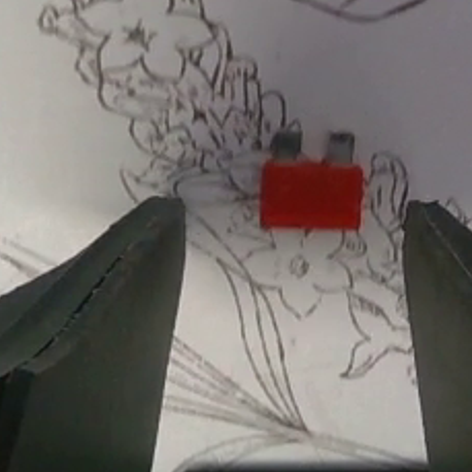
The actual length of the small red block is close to 1.9 centimeters.
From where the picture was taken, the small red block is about 15.1 centimeters away.
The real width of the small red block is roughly 1.3 centimeters.
